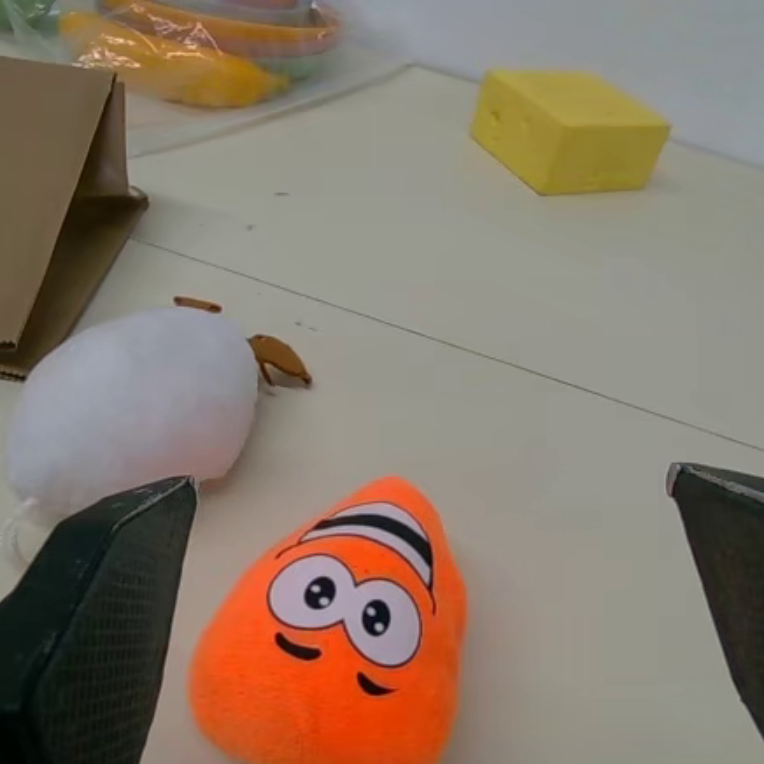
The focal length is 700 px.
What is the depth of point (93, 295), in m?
0.296
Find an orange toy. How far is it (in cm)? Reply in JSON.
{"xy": [344, 638], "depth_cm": 14.9}
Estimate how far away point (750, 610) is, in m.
0.081
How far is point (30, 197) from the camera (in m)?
0.280
